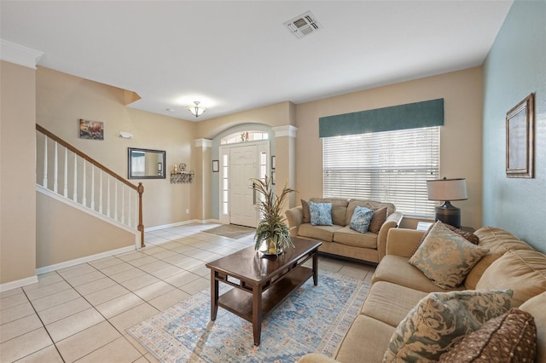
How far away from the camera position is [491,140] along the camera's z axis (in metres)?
2.73

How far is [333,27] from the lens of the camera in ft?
7.87

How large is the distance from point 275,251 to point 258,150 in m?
3.64

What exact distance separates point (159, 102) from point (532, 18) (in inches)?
209

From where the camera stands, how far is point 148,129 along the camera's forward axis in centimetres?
540

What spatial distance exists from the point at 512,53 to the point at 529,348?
2.59 meters

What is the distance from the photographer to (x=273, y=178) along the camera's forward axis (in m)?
5.22

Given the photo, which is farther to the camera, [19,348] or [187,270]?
[187,270]

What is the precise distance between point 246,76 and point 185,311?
3.23m

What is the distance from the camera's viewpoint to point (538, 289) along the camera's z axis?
1039 mm

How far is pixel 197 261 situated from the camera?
353 centimetres

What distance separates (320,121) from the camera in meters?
4.56

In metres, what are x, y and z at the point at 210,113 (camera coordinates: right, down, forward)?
(-1.55, -1.67, 5.61)

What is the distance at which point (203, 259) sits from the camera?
3598 mm

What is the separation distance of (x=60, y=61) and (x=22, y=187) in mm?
1750

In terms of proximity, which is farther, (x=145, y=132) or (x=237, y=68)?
(x=145, y=132)

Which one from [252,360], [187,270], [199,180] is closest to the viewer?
[252,360]

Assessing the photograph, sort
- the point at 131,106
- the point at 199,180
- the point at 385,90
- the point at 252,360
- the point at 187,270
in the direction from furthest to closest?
1. the point at 199,180
2. the point at 131,106
3. the point at 385,90
4. the point at 187,270
5. the point at 252,360

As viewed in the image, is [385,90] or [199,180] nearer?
[385,90]

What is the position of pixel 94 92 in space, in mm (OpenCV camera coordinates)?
(-3538, -1765, 4500)

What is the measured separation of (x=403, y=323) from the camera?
93 cm

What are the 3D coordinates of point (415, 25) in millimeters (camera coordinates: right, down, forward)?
(1473, -1623, 2357)

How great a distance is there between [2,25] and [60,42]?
17.4 inches
